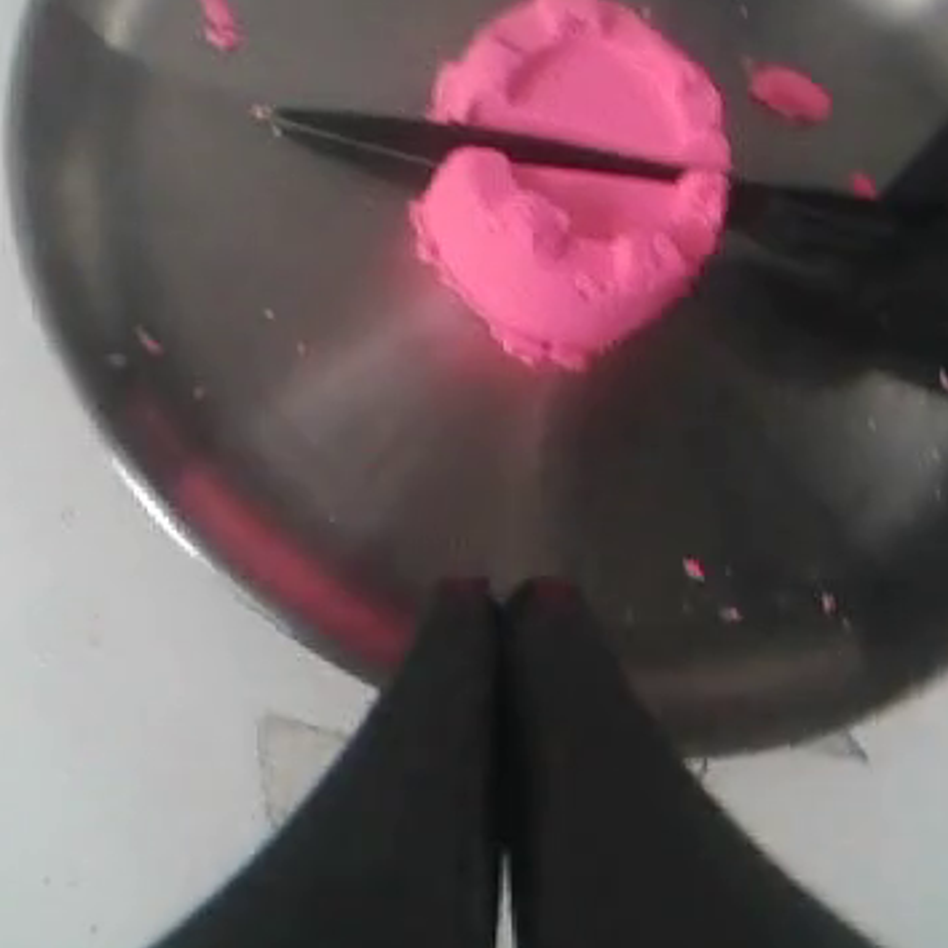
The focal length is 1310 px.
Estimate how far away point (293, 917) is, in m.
0.068
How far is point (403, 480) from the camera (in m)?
0.280
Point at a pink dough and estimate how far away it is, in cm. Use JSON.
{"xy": [571, 261], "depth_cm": 27.6}
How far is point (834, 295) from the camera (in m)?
0.321
